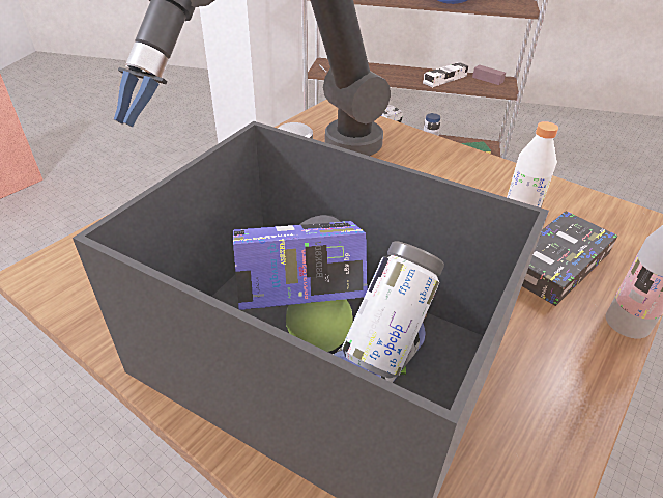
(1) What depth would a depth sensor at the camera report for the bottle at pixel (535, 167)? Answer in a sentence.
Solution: I'd estimate 80.6 cm.
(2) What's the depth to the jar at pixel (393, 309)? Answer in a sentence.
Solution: I'd estimate 47.9 cm.
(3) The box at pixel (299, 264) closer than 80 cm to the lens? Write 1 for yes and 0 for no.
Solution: 1
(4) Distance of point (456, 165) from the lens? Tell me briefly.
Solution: Somewhere near 105.6 cm.
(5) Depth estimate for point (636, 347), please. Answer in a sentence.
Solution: Its depth is about 70.2 cm.
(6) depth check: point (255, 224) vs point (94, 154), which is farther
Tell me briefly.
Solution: Point (94, 154), I'd say.
